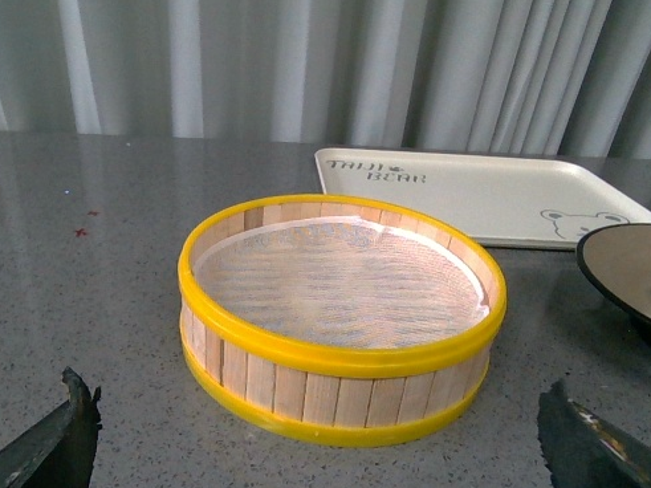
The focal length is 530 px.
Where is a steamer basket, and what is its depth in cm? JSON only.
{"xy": [312, 391], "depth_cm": 28.2}
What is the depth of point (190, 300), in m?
0.32
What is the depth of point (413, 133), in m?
0.81
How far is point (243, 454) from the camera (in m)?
0.29
